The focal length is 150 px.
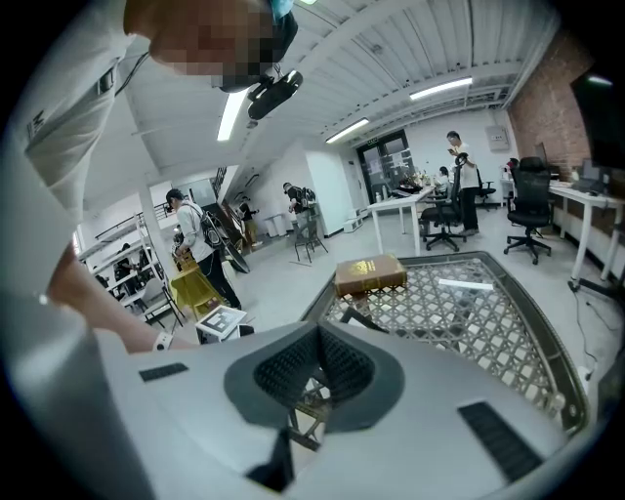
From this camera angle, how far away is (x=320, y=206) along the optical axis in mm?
3717

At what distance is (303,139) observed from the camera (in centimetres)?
328.4

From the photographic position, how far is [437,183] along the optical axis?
7.802 feet

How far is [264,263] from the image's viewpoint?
3.526m

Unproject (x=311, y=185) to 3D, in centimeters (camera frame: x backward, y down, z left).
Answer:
(-360.6, -163.4, 14.9)

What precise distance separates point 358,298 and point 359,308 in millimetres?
45

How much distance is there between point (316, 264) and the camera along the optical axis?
2.539 m

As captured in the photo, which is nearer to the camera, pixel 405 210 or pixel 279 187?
pixel 405 210

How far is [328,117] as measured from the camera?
2779 mm

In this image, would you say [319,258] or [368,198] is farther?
[368,198]

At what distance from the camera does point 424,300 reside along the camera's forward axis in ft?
1.098

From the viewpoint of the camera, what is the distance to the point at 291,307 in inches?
62.68

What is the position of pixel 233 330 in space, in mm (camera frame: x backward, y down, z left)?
(-185, 121, 122)

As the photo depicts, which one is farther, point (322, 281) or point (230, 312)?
point (322, 281)

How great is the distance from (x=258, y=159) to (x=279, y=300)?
3785 mm

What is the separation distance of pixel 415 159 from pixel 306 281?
4.758 m

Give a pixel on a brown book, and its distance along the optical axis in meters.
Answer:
(370, 275), 0.434 meters

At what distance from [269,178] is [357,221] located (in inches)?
132.64
